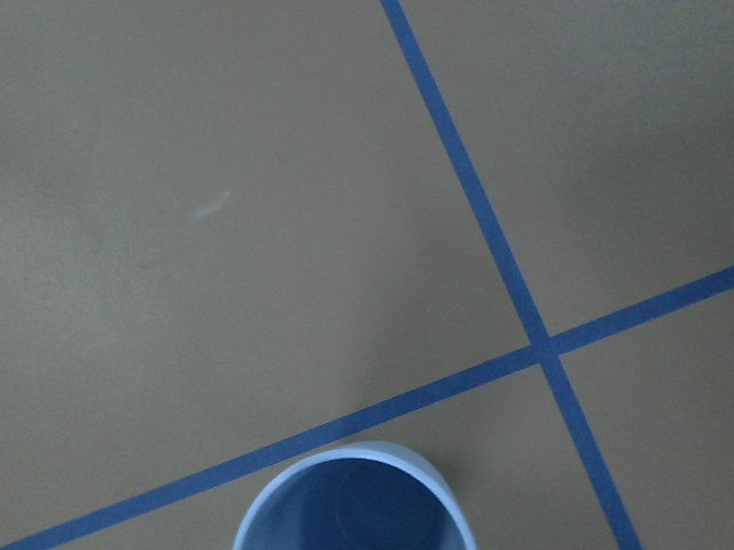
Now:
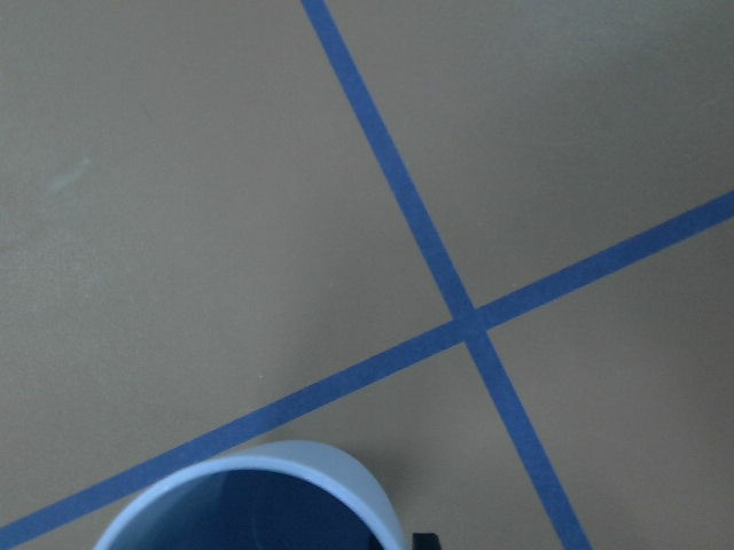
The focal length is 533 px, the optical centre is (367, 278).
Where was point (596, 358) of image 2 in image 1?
[651, 384]
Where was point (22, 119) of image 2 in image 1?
[175, 155]
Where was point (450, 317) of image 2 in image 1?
[528, 343]
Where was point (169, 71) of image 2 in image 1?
[299, 122]
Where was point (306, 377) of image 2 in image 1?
[405, 384]
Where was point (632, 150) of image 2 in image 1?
[689, 212]
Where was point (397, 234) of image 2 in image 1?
[486, 270]
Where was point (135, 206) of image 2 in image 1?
[268, 233]
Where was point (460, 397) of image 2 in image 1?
[534, 409]
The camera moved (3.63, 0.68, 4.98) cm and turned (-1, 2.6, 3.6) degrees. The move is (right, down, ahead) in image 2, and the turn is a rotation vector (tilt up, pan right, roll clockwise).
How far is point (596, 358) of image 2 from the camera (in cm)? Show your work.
Same point in image 1: (651, 384)
Lens distortion: small
Without the rotation = (651, 384) rotated by (1, -2.6, -3.6) degrees = (625, 355)
Disparity in x = 625 - 596 = 29 px
Pixels from centre = 625 - 367 = 258 px
Depth = (focal length * move right - pixels from centre * move ahead) / disparity = (533 * 3.63 - 258 * 4.98) / 29 = (1934.79 - 1284.84) / 29 = 649.95 / 29 = 22.4 cm
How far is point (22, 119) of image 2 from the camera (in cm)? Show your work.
Same point in image 1: (175, 155)
Lens distortion: small
Without the rotation = (175, 155) rotated by (1, -2.6, -3.6) degrees = (139, 156)
Disparity in x = 139 - 22 = 117 px
Pixels from centre = 139 - 367 = -228 px
Depth = (focal length * move right - pixels from centre * move ahead) / disparity = (533 * 3.63 - (-228) * 4.98) / 117 = (1934.79 - (-1135.44)) / 117 = 3070.23 / 117 = 26.2 cm
